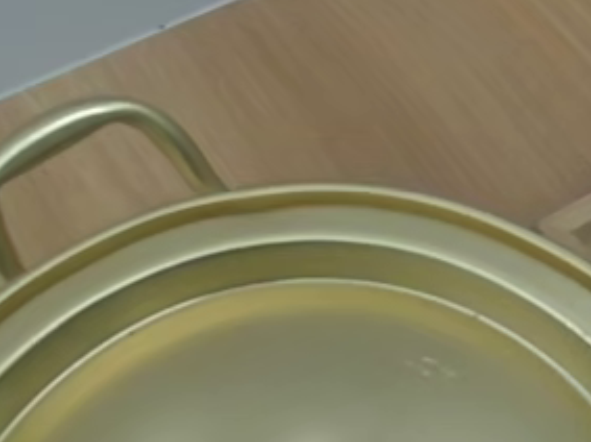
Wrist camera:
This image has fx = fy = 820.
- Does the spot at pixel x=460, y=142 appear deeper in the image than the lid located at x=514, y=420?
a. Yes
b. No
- a. Yes
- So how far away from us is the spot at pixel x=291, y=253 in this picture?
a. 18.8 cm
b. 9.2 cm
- a. 18.8 cm
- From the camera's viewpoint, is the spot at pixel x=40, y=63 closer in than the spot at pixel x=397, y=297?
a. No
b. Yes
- a. No
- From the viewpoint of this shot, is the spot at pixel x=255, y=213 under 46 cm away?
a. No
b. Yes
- b. Yes
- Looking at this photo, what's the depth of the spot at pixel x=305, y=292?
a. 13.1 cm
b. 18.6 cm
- b. 18.6 cm
